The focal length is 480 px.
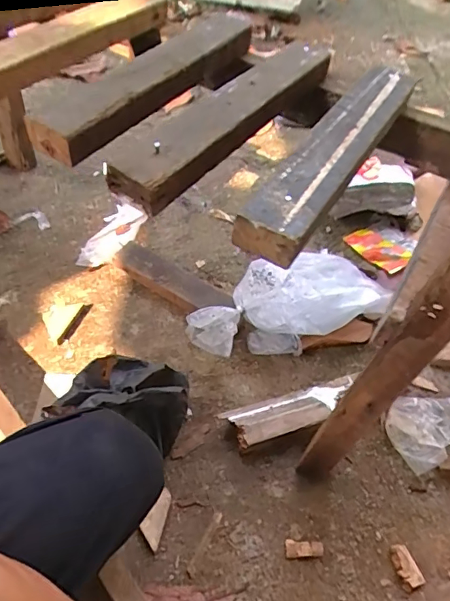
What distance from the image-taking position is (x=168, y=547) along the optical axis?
632 mm

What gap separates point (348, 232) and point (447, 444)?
0.55 meters

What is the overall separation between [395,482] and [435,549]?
9.8cm

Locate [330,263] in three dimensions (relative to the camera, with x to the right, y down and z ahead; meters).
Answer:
(0.201, -0.070, 0.914)

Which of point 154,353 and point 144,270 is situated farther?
point 144,270

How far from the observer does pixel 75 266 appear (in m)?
0.93

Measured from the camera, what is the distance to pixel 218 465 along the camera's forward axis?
2.327ft

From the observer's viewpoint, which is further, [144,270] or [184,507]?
[144,270]

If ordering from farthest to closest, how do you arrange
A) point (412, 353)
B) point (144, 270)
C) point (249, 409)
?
point (144, 270) → point (249, 409) → point (412, 353)

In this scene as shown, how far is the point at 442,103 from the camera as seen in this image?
1.65 m

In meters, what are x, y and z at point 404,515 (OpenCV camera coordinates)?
(0.259, 0.310, 0.694)

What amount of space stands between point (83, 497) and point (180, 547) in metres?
0.29

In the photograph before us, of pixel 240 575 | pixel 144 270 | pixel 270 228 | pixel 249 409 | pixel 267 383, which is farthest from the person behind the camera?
pixel 144 270

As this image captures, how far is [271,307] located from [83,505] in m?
0.47

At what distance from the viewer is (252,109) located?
526mm

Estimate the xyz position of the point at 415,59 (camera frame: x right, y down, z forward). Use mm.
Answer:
(754, -951, 1900)

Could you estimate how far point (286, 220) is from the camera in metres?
0.39

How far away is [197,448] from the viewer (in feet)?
2.37

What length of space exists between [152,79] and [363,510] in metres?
0.64

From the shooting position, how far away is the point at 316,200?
41.6 centimetres

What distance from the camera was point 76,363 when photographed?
790mm

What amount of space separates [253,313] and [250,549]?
35.4cm

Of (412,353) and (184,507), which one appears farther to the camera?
(184,507)
